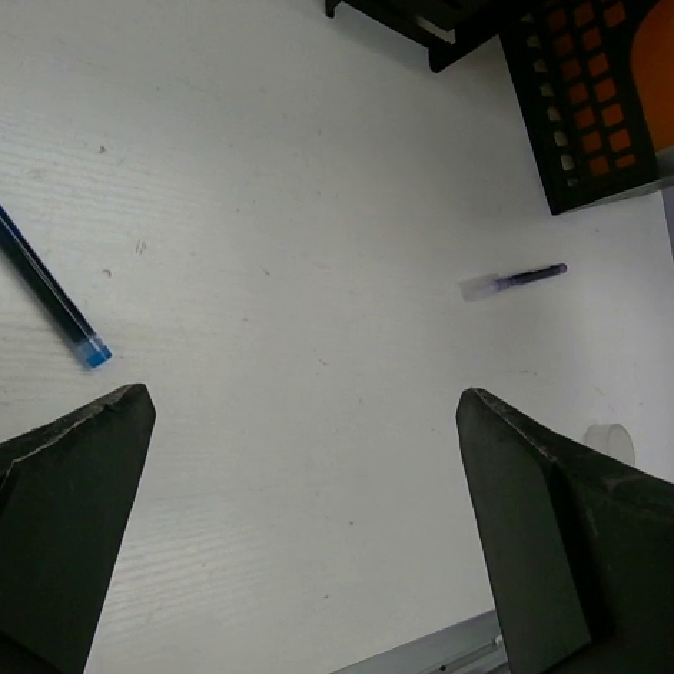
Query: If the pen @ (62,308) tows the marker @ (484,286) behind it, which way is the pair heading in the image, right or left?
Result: left
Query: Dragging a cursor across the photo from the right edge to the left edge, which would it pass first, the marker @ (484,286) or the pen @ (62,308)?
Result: the marker
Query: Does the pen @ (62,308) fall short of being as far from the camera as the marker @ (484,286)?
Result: yes
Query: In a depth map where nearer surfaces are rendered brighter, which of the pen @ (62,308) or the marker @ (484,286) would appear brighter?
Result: the pen
